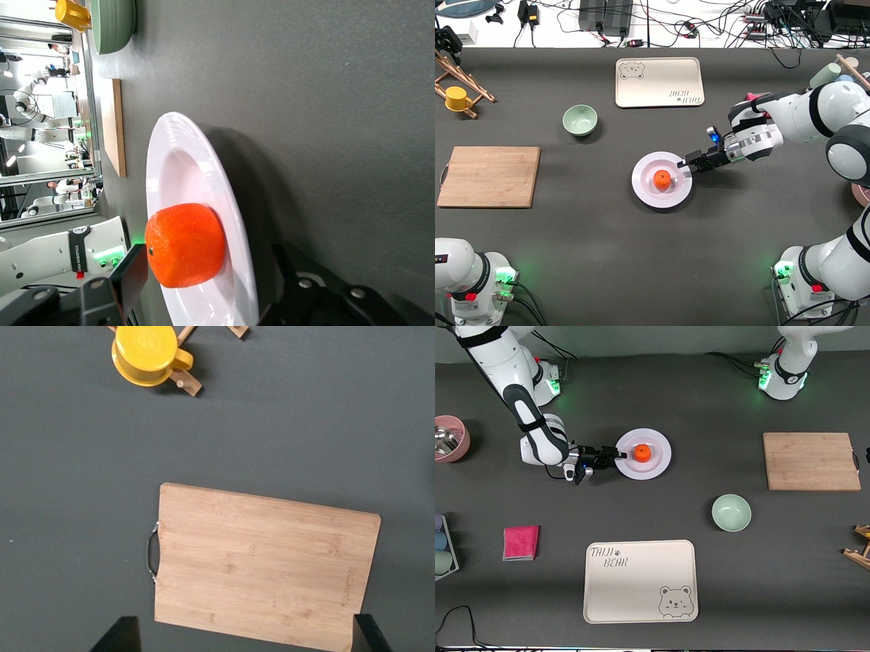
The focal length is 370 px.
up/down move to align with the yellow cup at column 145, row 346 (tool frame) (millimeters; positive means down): -213
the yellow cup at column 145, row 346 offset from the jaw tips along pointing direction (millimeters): 259
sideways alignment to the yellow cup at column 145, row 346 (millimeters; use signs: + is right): -129
